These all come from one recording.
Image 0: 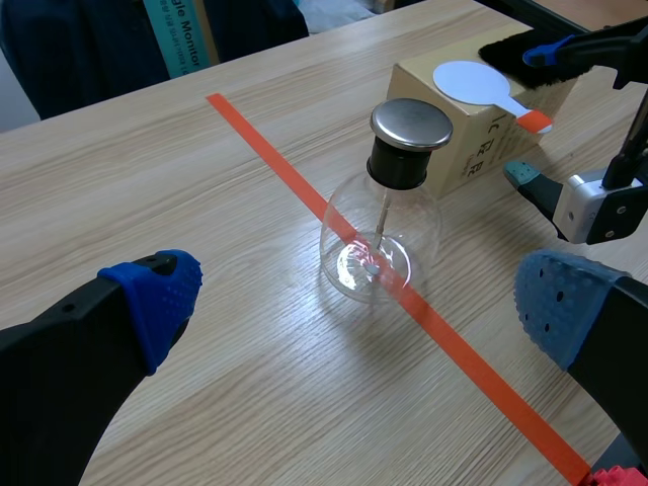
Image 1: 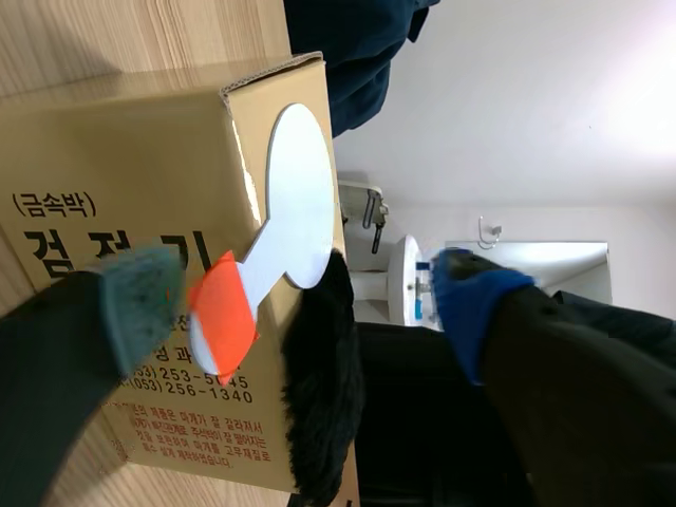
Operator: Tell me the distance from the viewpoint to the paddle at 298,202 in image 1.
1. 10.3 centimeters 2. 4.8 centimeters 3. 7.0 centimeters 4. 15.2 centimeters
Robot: 4. 15.2 centimeters
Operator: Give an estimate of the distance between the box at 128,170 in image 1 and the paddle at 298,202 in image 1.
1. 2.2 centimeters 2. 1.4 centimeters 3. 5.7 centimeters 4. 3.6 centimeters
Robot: 3. 5.7 centimeters
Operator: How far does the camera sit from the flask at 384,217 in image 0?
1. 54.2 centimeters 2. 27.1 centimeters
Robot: 2. 27.1 centimeters
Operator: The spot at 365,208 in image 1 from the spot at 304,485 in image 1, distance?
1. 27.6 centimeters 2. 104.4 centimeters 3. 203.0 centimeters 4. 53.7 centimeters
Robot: 3. 203.0 centimeters
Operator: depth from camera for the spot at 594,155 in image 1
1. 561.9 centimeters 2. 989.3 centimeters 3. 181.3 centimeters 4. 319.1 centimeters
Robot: 3. 181.3 centimeters
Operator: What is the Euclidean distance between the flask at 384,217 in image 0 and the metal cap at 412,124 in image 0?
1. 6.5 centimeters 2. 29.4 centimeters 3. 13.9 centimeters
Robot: 1. 6.5 centimeters
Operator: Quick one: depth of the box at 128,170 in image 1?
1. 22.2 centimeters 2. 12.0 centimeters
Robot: 2. 12.0 centimeters
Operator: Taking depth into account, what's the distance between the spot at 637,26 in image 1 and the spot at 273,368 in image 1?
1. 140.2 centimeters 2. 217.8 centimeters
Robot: 1. 140.2 centimeters
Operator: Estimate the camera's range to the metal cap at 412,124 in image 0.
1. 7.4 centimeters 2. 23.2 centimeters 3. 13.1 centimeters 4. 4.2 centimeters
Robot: 2. 23.2 centimeters
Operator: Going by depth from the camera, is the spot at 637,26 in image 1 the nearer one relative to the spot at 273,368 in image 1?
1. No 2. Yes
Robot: 1. No
